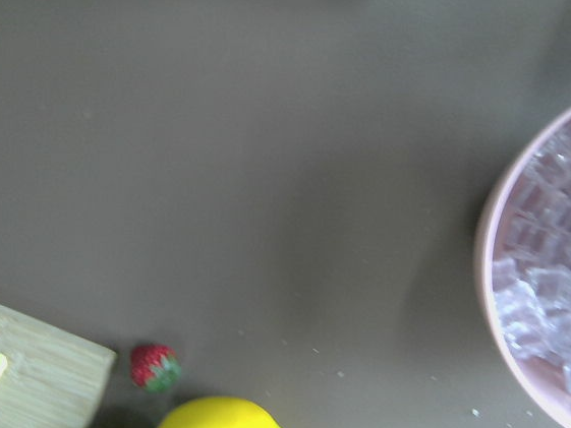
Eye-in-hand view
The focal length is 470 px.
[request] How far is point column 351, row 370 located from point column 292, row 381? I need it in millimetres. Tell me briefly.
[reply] roughly 44 mm
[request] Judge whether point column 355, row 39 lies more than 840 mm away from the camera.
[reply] no
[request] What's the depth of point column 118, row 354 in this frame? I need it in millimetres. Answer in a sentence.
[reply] Its depth is about 357 mm.
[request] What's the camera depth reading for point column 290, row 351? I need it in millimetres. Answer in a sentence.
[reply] I'd estimate 348 mm.
